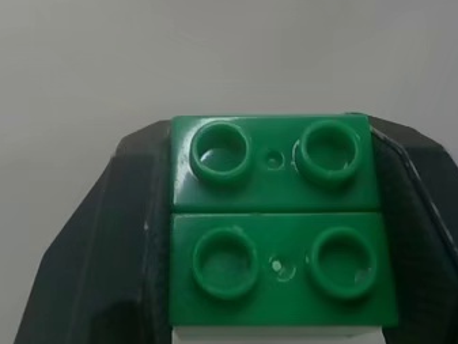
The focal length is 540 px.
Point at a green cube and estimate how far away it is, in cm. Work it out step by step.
Location: (303, 165)
Opposite edges: (173, 165), (373, 163)
Size in pixels = √((373 - 173)² + (165 - 163)²) = 200 px
Actual size ≈ 3.1 cm
Distance = focal length × actual size / size in pixels = 540 × 3.1 / 200 = 8.4 cm
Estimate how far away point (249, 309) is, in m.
0.07
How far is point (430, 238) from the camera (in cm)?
6.5
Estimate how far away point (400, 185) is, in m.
0.07
